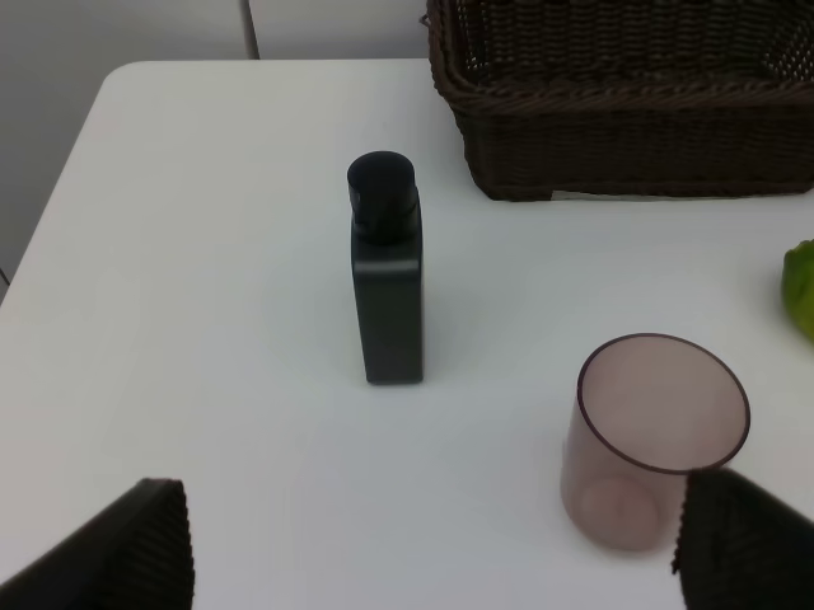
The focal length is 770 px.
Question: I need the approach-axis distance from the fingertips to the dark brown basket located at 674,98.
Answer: about 35.0 cm

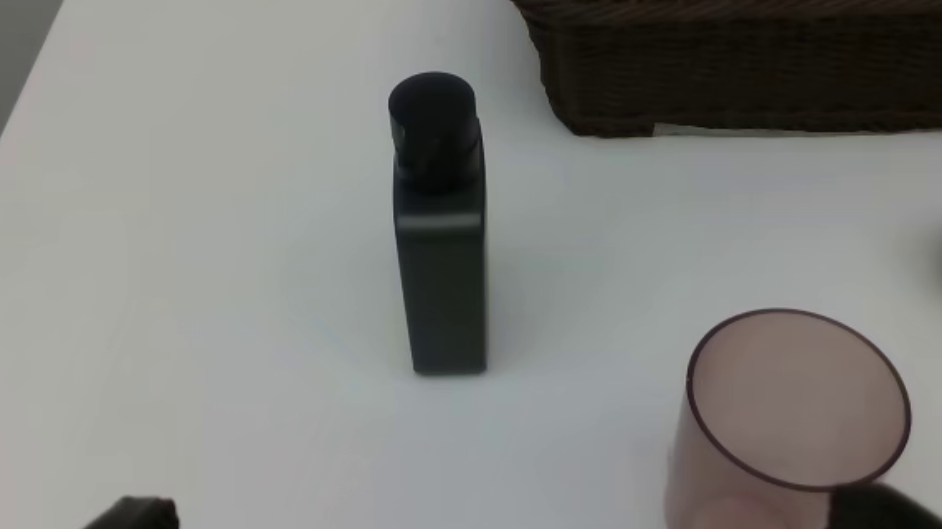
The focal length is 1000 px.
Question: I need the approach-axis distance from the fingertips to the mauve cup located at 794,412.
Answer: about 20.4 cm

